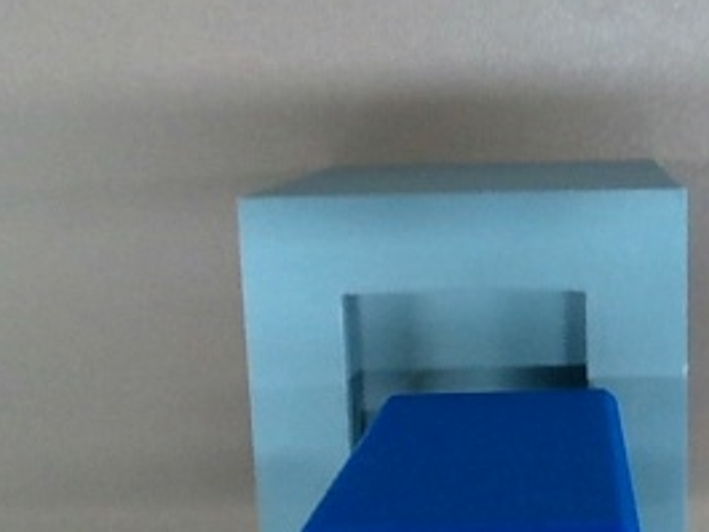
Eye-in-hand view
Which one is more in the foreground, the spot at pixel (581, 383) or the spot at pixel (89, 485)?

spot at pixel (581, 383)

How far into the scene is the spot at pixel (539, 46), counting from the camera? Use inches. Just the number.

10.8

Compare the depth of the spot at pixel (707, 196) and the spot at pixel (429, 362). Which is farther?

spot at pixel (707, 196)

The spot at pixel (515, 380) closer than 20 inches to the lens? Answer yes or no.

Yes.

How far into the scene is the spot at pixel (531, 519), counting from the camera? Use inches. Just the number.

5.7

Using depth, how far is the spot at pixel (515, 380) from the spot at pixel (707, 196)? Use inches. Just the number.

3.5

